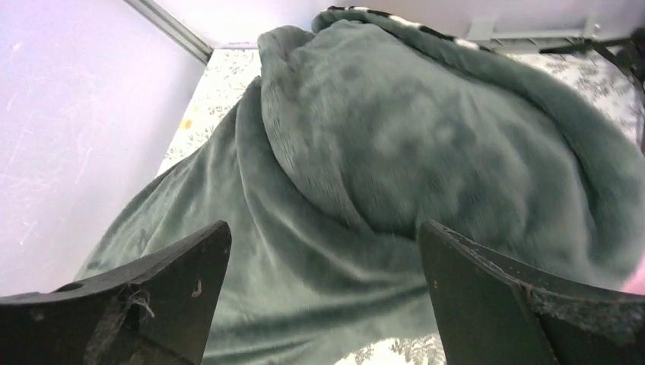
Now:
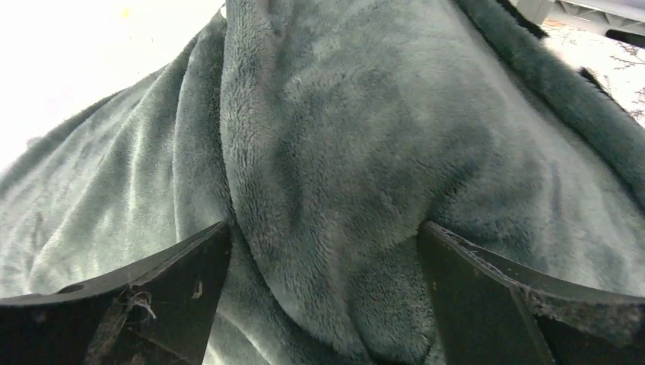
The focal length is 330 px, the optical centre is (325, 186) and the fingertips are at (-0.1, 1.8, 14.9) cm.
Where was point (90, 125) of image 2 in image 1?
[174, 173]
